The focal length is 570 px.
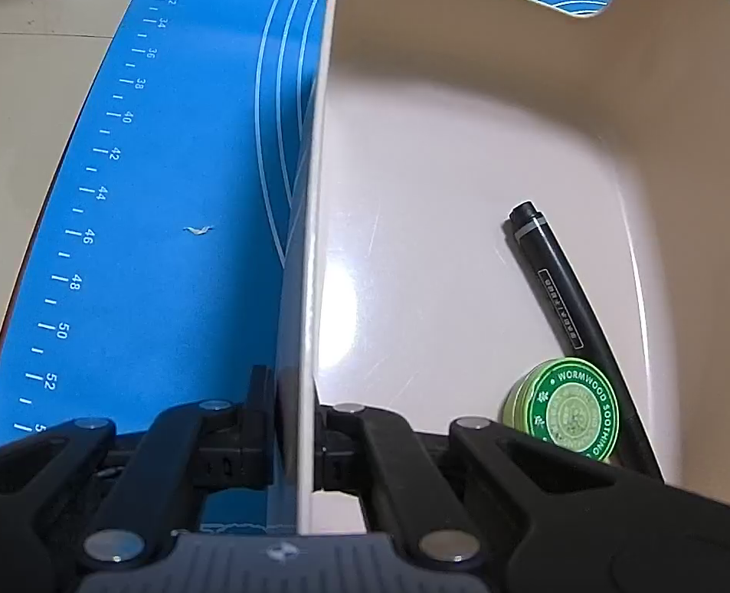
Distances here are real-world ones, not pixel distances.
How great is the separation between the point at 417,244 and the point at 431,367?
0.053m

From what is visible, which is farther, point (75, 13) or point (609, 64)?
point (75, 13)

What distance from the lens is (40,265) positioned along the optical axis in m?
0.197

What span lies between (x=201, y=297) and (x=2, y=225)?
58.7 cm

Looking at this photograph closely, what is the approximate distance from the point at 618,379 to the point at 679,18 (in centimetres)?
17.8

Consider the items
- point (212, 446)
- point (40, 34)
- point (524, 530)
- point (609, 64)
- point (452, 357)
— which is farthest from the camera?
point (40, 34)

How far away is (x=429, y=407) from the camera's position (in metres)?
0.218

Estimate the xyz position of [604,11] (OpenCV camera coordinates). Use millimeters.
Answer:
(126, -138, 244)

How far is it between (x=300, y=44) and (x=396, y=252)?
12.0cm

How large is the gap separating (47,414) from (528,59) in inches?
10.89

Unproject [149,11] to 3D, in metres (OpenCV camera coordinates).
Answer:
(-0.107, -0.145, 0.250)

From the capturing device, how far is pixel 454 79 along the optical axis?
277mm

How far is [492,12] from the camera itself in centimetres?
24.9

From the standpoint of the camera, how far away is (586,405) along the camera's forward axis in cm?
21.3

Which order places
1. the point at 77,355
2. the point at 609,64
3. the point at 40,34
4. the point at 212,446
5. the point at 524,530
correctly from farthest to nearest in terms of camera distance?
the point at 40,34 → the point at 609,64 → the point at 77,355 → the point at 212,446 → the point at 524,530

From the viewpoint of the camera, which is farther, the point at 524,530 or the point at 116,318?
the point at 116,318

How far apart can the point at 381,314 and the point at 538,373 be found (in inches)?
2.62

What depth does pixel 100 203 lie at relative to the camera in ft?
0.697

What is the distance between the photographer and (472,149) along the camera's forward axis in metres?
0.268

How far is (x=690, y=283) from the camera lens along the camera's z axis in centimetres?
25.0

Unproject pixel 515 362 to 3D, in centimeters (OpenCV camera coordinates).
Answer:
(6.4, 2.8, 23.6)

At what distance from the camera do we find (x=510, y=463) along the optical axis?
8.0 cm
